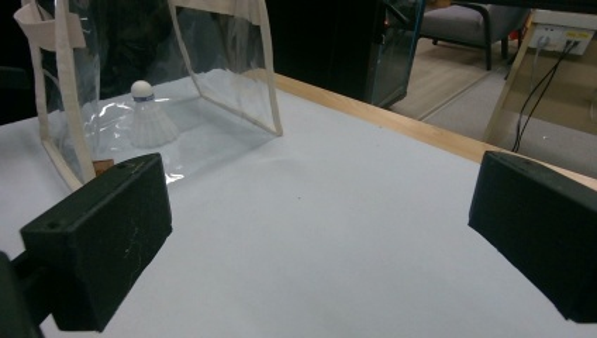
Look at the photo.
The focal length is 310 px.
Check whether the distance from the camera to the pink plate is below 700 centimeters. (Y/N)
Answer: I can't find the pink plate in this picture.
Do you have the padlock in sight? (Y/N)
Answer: N.
